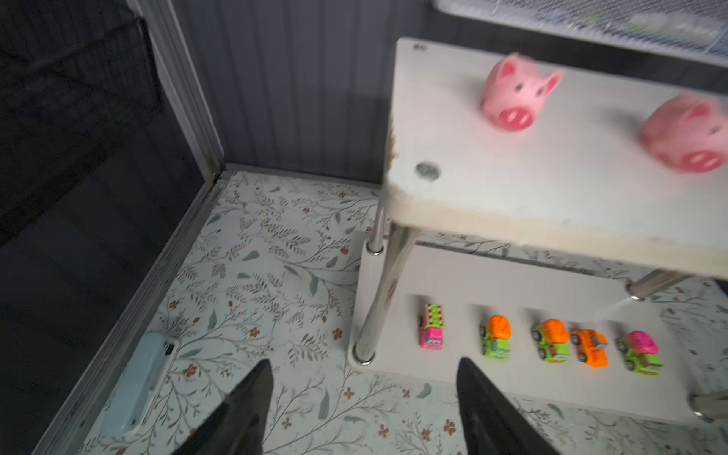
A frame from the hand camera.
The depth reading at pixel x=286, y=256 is 483 mm.
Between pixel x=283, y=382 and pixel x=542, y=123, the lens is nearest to pixel x=542, y=123.
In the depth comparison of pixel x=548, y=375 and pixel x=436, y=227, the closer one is pixel x=436, y=227.
